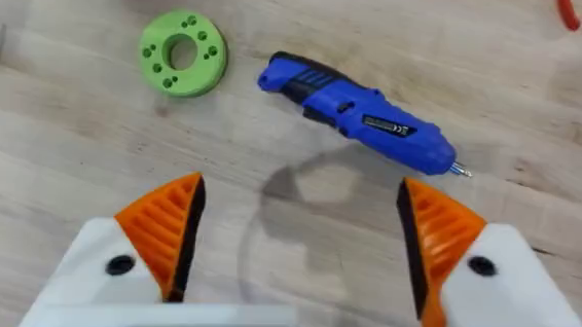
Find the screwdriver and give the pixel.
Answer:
[363, 113]

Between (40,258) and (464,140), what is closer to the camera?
(464,140)

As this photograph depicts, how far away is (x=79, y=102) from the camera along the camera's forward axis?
41.3cm

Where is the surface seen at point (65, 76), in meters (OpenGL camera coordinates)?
(-0.249, 0.096, -0.414)

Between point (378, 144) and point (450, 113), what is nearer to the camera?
point (378, 144)

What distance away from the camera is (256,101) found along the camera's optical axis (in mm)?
401

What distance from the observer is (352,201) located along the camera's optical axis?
39.4 centimetres

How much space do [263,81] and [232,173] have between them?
0.102 m

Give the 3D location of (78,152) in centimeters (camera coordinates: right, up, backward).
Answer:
(-23.3, 1.2, -41.3)

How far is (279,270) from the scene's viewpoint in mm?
398

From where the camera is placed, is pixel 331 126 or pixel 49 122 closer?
pixel 331 126

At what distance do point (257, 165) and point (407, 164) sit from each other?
6.01 inches

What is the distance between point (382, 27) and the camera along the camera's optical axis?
0.394 m

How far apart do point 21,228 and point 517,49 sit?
1.856 feet

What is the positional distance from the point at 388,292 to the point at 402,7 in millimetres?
298

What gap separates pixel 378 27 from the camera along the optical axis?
0.394m

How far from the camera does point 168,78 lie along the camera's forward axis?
38.8 centimetres

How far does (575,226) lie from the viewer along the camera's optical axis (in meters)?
0.380
